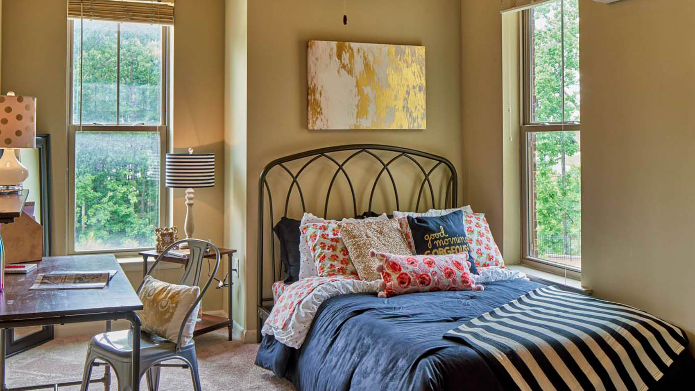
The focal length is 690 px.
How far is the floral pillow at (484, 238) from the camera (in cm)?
441.4
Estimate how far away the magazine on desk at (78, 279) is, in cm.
278.5
